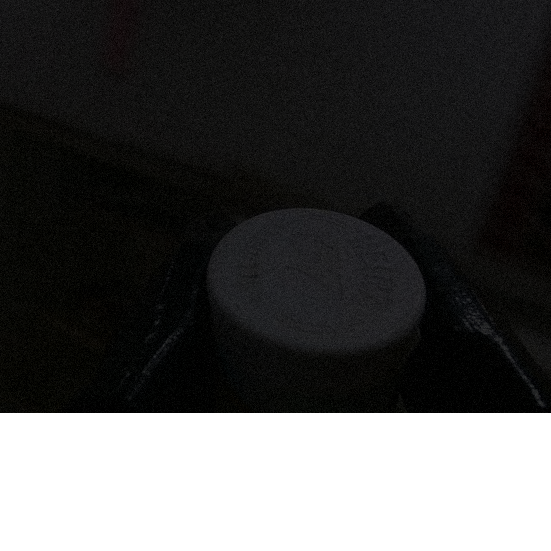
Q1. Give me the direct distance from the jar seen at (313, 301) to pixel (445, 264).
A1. 27 millimeters

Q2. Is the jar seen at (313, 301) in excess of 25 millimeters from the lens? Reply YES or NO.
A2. YES

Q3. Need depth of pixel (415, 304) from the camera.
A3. 58 millimeters

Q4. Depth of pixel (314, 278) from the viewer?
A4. 61 millimeters

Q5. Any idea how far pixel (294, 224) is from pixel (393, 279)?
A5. 22 millimeters

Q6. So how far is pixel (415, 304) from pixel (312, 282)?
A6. 17 millimeters

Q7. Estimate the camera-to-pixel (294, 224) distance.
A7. 72 millimeters

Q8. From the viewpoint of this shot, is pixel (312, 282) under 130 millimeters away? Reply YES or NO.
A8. YES

